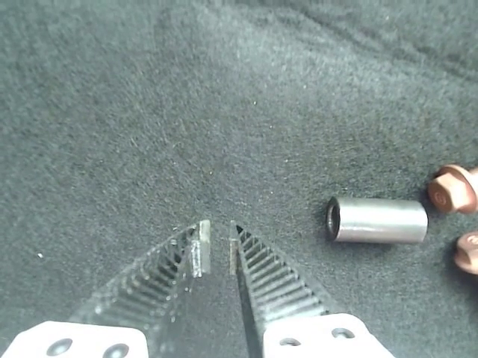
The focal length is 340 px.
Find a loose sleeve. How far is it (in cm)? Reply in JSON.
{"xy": [378, 221], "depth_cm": 11.8}
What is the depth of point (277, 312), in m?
0.082
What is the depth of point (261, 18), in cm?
12.4
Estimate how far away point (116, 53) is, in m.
0.126
